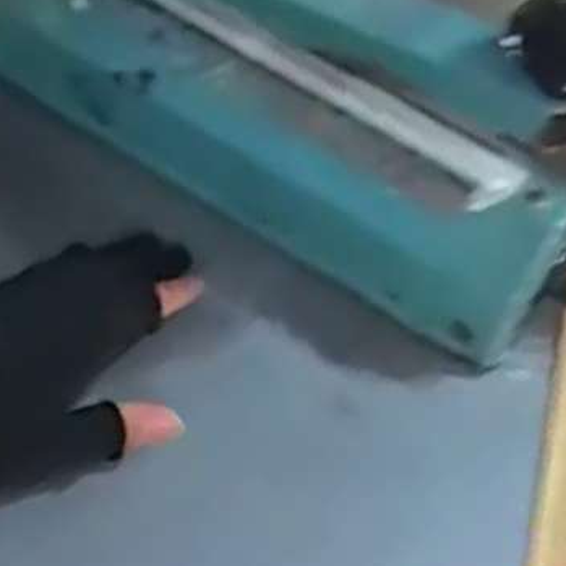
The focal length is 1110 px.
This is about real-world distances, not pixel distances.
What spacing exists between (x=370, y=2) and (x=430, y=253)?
0.371ft

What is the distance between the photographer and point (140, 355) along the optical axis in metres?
0.490

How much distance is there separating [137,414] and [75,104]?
0.559 feet

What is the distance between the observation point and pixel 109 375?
482 millimetres

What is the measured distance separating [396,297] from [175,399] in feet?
0.375

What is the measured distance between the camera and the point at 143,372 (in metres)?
0.488

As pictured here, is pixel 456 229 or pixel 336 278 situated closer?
pixel 456 229

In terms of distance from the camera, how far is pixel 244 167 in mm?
527

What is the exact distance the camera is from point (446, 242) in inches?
19.08

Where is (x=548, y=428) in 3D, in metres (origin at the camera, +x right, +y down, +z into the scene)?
(0.119, 0.066, 0.510)

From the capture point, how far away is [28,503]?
0.475 metres

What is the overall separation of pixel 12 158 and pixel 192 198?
9.4 centimetres

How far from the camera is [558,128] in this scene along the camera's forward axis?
0.416m

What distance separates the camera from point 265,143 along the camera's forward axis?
0.515 m

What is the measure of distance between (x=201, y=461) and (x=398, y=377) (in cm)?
10.2

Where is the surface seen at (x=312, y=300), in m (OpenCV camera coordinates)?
(0.014, 0.009, 0.541)

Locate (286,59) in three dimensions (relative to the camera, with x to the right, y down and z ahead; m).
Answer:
(0.001, -0.097, 0.487)

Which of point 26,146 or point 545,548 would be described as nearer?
point 545,548

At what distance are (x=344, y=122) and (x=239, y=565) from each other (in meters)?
0.199

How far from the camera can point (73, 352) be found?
48.1 cm
